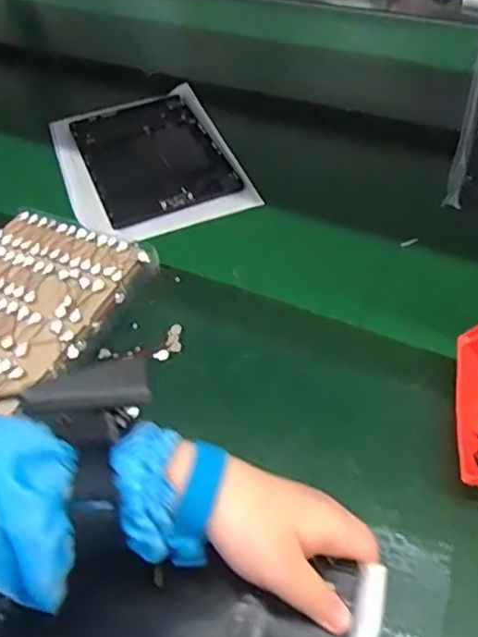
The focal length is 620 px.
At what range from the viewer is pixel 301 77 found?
109.6 centimetres

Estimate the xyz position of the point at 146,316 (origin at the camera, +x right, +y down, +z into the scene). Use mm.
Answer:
(-82, -2, 560)

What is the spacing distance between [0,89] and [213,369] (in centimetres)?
77.4

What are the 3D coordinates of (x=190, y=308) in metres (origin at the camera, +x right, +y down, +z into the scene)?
(-0.044, -0.010, 0.571)

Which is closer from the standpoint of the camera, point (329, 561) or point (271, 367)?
point (329, 561)

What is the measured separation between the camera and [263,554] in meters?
0.339

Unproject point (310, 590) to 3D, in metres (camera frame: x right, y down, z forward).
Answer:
(0.039, 0.146, 0.345)

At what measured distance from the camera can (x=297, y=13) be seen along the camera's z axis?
3.377ft

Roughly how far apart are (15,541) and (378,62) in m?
0.997

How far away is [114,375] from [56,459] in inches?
2.09

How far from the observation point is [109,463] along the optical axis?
1.127 ft

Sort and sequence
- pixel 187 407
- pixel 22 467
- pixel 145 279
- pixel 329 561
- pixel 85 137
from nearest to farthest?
pixel 22 467 → pixel 329 561 → pixel 187 407 → pixel 145 279 → pixel 85 137

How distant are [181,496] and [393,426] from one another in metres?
0.199

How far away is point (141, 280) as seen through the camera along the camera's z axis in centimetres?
57.9

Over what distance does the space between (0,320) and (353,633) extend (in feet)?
1.257

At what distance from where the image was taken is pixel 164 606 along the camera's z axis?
0.384 meters

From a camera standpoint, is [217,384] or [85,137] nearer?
[217,384]

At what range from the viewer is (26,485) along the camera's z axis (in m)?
0.321

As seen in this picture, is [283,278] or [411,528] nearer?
[411,528]

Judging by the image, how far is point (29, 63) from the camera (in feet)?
3.381

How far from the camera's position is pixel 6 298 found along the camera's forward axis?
1.868 feet

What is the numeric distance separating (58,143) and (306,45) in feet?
1.681

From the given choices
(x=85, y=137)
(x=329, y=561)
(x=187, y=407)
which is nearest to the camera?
(x=329, y=561)
